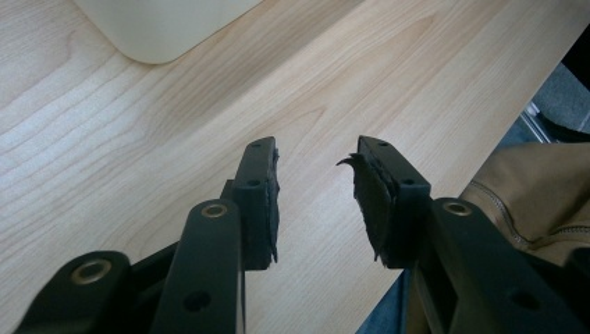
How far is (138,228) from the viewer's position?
6.79 inches

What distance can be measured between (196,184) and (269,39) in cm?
11.4

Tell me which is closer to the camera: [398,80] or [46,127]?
[46,127]

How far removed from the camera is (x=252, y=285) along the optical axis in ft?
0.609

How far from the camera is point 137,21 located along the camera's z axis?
139 millimetres

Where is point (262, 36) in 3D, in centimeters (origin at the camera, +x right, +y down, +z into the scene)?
(-2.3, -9.3, 21.5)

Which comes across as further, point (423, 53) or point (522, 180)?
point (522, 180)

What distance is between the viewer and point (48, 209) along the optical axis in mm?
161

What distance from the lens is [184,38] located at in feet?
0.576

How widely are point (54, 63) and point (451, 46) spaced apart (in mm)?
298

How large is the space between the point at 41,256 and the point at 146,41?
126mm

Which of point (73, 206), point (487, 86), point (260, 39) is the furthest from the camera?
point (487, 86)

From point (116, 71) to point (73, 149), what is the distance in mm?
53

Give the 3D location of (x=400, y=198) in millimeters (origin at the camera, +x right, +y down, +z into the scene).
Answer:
(28, 8, 79)

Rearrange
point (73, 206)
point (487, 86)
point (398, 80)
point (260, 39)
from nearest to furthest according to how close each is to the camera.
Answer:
point (73, 206) < point (260, 39) < point (398, 80) < point (487, 86)

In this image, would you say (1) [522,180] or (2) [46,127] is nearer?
(2) [46,127]

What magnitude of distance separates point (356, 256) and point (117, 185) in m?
0.158

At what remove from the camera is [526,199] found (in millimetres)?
279

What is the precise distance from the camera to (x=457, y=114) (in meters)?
0.256

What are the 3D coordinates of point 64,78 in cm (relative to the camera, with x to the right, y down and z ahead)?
(-13.4, -5.2, 17.4)

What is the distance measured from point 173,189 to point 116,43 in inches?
3.55

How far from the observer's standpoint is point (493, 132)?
0.266 m

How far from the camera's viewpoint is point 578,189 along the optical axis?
280 mm
